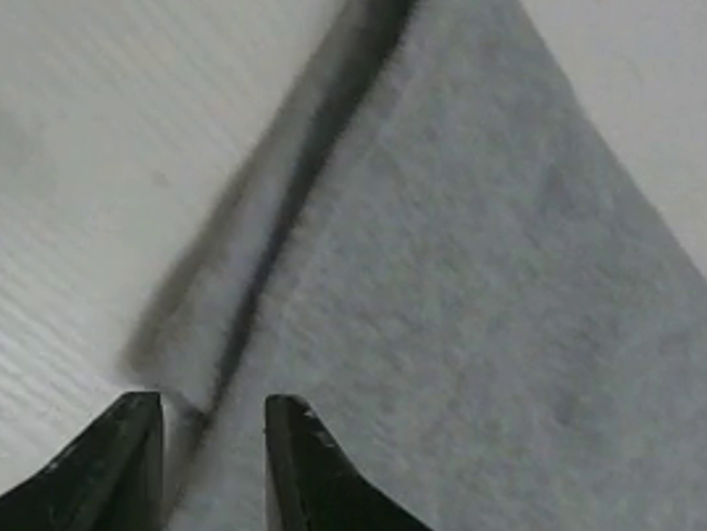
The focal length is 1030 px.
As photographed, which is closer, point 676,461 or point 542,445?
point 542,445

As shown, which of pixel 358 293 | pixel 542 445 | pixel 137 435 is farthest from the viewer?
pixel 542 445

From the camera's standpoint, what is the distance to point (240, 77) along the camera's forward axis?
0.225 m

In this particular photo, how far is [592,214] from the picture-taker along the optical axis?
340 mm

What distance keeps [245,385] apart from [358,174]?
0.061 metres

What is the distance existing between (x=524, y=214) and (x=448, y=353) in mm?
53

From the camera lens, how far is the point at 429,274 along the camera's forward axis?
278mm

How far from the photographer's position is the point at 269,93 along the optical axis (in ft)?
0.762

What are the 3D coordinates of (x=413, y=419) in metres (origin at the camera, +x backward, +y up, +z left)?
(-0.275, -0.041, -0.016)

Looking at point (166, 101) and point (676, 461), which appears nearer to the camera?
point (166, 101)

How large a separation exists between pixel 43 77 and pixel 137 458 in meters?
0.091

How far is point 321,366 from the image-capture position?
0.814 feet

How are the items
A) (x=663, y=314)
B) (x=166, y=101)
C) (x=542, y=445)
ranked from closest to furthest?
(x=166, y=101)
(x=542, y=445)
(x=663, y=314)

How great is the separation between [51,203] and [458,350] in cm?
13.6

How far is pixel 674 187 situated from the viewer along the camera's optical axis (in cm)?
38.2

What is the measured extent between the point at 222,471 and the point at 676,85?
9.35 inches

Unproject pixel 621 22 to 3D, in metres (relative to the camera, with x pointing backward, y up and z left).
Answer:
(-0.349, 0.079, -0.087)

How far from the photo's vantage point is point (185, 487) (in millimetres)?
217

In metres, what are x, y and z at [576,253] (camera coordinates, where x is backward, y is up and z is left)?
(-0.334, 0.003, -0.070)

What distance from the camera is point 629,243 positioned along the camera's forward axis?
1.175ft

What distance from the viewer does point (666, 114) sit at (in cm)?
37.4

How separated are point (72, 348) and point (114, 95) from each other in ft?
0.166

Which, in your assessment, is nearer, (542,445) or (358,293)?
(358,293)
